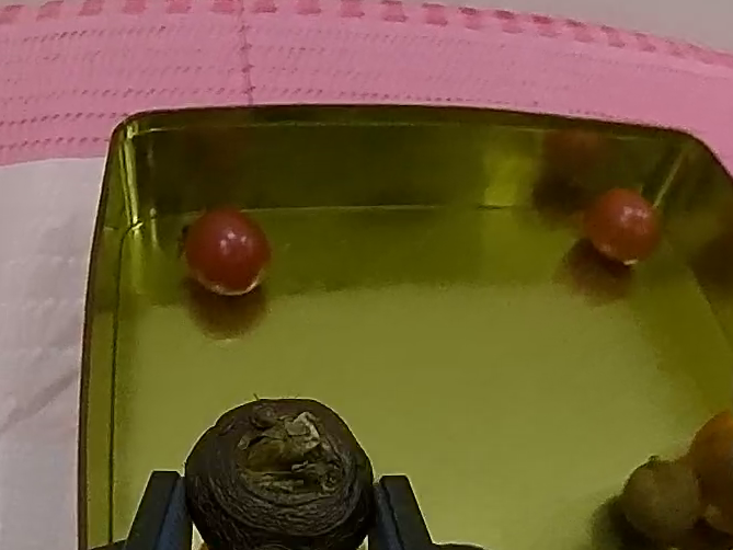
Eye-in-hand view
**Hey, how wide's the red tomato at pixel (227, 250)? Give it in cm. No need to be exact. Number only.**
3

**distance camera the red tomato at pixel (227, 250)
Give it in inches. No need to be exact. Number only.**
8

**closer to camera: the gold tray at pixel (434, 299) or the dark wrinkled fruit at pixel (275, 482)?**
dark wrinkled fruit

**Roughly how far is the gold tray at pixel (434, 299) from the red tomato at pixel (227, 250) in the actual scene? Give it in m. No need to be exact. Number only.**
0.08

